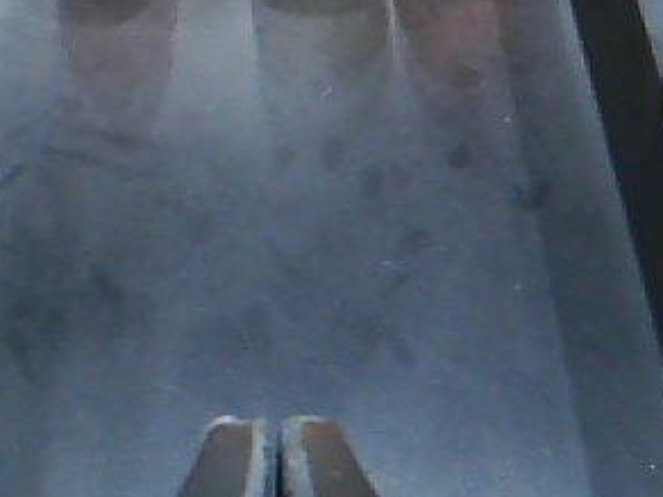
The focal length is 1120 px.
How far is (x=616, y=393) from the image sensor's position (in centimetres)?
51.0

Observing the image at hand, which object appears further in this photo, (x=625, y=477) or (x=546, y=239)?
(x=546, y=239)

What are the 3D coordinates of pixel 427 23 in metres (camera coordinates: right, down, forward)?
(0.055, -0.127, 0.637)

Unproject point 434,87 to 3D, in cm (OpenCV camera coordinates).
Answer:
(5.6, -8.7, 61.1)

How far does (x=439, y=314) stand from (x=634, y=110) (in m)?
0.148

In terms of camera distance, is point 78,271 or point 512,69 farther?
point 512,69

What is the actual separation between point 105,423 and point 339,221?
152 millimetres

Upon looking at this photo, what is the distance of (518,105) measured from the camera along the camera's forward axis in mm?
607

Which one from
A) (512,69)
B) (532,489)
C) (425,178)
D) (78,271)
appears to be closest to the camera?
(532,489)

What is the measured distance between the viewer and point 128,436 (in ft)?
1.567

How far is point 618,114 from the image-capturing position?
58.8cm

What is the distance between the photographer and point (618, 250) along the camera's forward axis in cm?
55.6

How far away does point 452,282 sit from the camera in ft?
1.764

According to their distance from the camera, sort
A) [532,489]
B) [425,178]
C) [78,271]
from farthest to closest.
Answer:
[425,178] > [78,271] > [532,489]

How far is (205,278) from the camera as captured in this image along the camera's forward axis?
1.730ft

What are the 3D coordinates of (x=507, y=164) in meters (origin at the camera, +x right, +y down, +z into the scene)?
(0.091, -0.043, 0.583)

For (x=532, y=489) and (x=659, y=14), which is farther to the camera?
(x=659, y=14)

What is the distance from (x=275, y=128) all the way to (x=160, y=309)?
125 millimetres

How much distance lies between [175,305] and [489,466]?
156 mm

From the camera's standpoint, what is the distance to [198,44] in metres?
0.614

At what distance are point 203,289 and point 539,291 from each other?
0.158 m

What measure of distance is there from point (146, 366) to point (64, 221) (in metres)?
0.090

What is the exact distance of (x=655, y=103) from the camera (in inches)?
21.47
